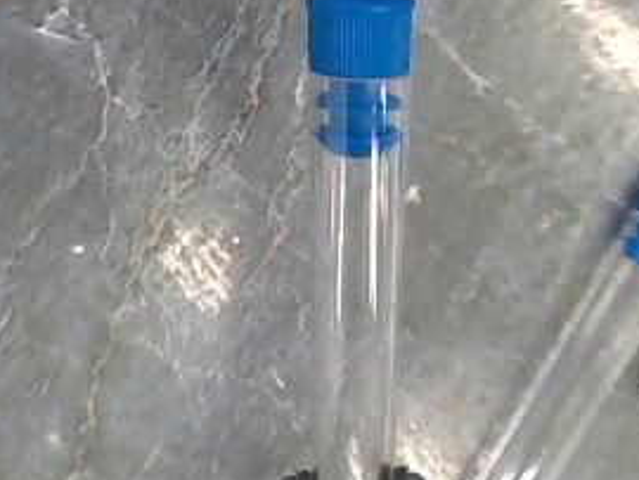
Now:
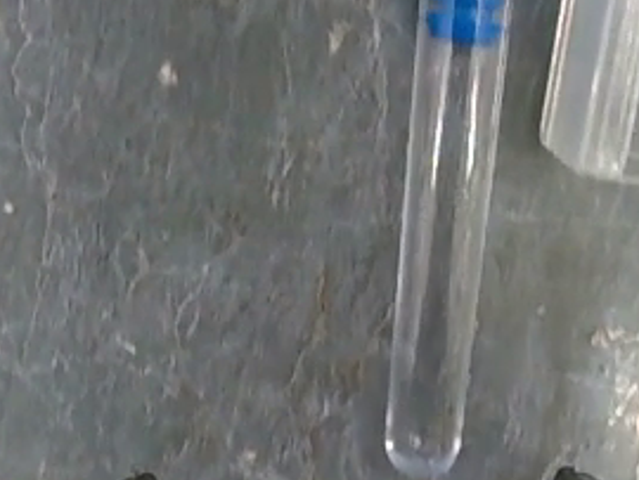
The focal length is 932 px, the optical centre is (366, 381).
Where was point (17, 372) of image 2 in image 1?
[175, 368]
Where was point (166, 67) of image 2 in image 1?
[415, 188]
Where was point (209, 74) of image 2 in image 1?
[444, 207]
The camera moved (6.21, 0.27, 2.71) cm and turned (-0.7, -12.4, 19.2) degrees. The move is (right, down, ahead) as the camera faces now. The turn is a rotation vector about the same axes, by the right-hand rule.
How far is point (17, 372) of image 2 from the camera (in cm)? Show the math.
Match in image 1: (175, 368)
Lens distortion: small
Without the rotation = (175, 368) rotated by (0.7, 12.4, -19.2) degrees = (380, 386)
Parallax in x = 380 - 17 = 363 px
Pixels from centre = 380 - 366 = 14 px
Depth = (focal length * move right - pixels from centre * move ahead) / parallax = (932 * 6.21 - 14 * 2.71) / 363 = (5787.72 - 37.94) / 363 = 5749.78 / 363 = 15.8 cm
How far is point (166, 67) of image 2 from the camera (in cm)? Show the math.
Match in image 1: (415, 188)
Lens distortion: small
Without the rotation = (415, 188) rotated by (0.7, 12.4, -19.2) degrees = (548, 131)
Parallax in x = 548 - 166 = 382 px
Pixels from centre = 548 - 366 = 182 px
Depth = (focal length * move right - pixels from centre * move ahead) / parallax = (932 * 6.21 - 182 * 2.71) / 382 = (5787.72 - 493.22) / 382 = 5294.5 / 382 = 13.9 cm
